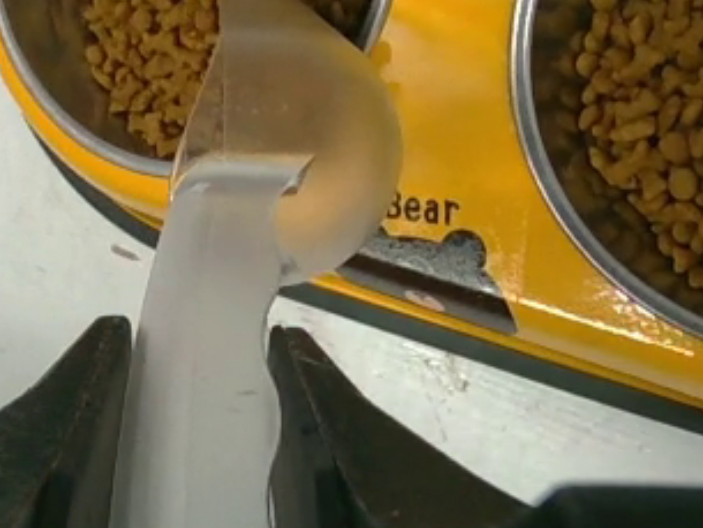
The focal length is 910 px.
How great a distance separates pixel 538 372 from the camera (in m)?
0.283

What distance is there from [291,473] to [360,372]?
0.679ft

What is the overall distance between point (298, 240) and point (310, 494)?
8.7 centimetres

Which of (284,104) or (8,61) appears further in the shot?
(8,61)

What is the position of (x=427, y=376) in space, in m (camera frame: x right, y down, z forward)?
(0.024, 0.036, 0.300)

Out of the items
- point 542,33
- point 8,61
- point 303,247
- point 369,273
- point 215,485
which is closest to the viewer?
point 215,485

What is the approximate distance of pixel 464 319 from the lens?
25.6cm

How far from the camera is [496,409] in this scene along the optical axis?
29.4 cm

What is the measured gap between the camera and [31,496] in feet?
0.245

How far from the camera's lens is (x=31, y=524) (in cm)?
6.7

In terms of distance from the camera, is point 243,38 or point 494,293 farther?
point 494,293

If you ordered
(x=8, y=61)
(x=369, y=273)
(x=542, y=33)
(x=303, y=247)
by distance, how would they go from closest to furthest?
1. (x=303, y=247)
2. (x=542, y=33)
3. (x=369, y=273)
4. (x=8, y=61)

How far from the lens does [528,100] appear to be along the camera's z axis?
0.223m

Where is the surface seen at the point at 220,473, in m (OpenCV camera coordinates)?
(-0.018, 0.028, 0.121)

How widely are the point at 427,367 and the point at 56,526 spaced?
0.764 feet

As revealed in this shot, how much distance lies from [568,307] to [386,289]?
50 millimetres

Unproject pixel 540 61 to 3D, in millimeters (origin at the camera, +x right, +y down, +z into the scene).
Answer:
(44, -48, 222)

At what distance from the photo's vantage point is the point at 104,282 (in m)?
0.340

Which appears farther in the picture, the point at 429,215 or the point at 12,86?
the point at 12,86

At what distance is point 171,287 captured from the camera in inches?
5.72

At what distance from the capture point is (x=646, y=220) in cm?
23.0
